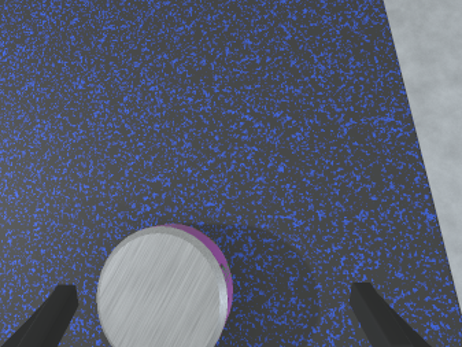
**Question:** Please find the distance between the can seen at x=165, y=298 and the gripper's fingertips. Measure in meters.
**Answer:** about 0.099m

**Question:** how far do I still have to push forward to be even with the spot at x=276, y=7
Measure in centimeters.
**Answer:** about 18.5cm

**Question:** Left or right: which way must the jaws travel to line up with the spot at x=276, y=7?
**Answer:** right

